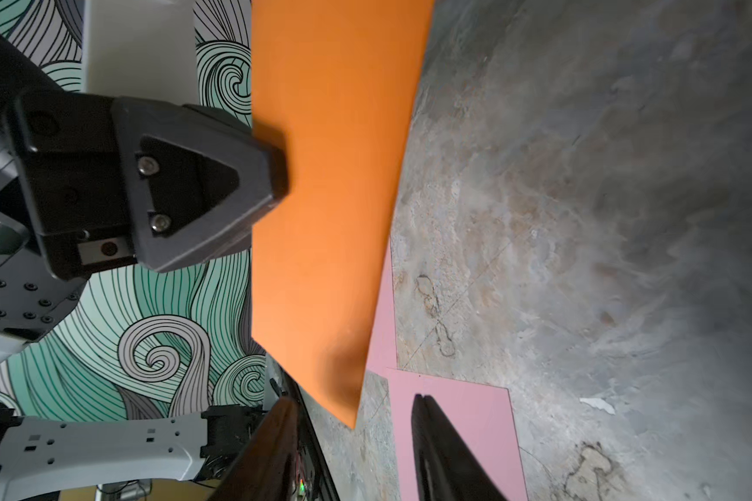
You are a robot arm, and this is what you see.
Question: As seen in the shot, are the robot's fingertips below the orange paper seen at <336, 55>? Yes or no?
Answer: Yes

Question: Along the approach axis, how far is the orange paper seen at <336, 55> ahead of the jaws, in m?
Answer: 0.026 meters

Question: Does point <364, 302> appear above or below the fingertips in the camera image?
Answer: Above

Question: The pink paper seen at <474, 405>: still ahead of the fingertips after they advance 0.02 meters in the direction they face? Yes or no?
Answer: Yes

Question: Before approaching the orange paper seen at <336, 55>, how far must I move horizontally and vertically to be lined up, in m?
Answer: Left by 0.004 meters, up by 0.097 meters

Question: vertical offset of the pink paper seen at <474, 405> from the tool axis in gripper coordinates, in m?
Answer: Down by 0.057 meters

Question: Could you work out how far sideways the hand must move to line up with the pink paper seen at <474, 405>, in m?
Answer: Right by 0.071 meters

